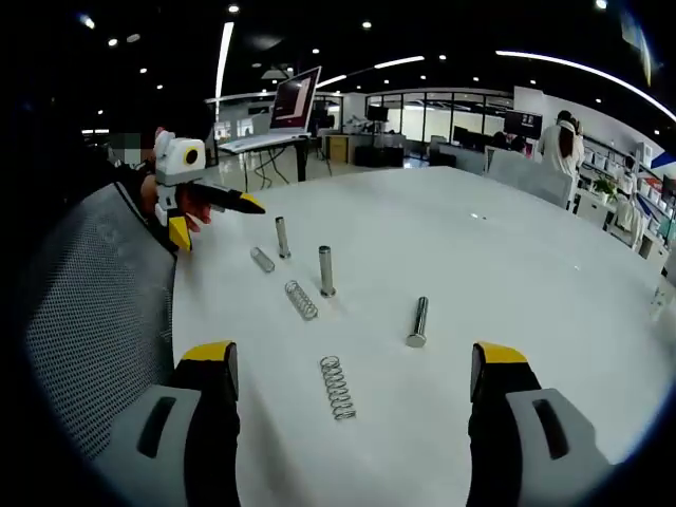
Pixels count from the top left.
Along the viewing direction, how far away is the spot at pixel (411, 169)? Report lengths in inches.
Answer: roughly 36.2 in
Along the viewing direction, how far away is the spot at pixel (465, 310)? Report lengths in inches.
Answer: roughly 8.5 in
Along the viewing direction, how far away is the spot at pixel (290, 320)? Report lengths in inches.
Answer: roughly 8.3 in
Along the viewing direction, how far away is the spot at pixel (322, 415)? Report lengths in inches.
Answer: roughly 5.0 in
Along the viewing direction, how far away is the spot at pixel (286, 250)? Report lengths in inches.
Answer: roughly 12.1 in
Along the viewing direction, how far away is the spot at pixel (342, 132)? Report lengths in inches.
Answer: roughly 195.5 in
